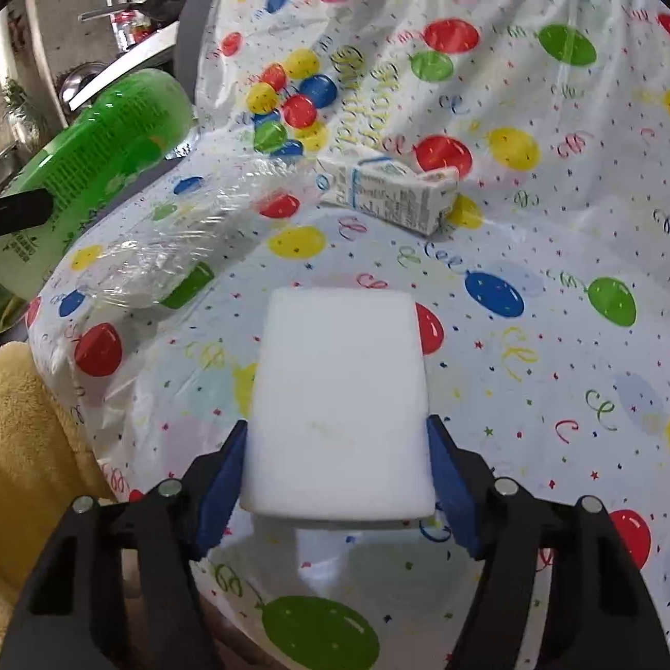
Tell me if the white foam block at (339, 406) would slide into a 52 mm opening without touching the sides. Return a boolean. false
Compare the depth of the balloon-print sheet at (568, 361) and the small milk carton at (388, 193). Which is farther? Probably the small milk carton.
Guess how far the white foam block at (339, 406) is from the lens. Measure in mm. A rough figure will do. Looks like 116 mm.
